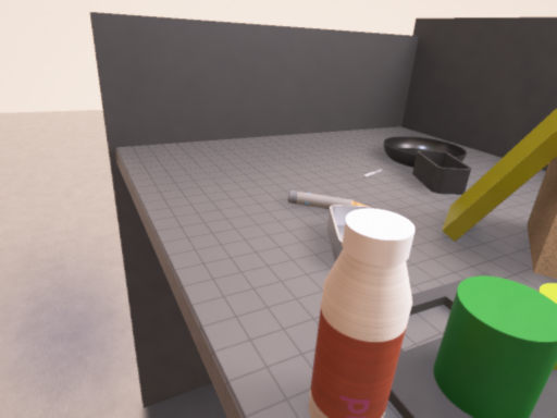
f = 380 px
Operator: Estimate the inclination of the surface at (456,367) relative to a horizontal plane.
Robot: 90 degrees
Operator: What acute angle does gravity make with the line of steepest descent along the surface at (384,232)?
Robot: 90 degrees
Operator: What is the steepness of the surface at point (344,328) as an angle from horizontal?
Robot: 90 degrees
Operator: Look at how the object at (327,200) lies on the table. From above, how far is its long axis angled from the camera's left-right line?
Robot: 16 degrees
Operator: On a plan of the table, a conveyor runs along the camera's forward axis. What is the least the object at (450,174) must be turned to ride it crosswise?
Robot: 87 degrees
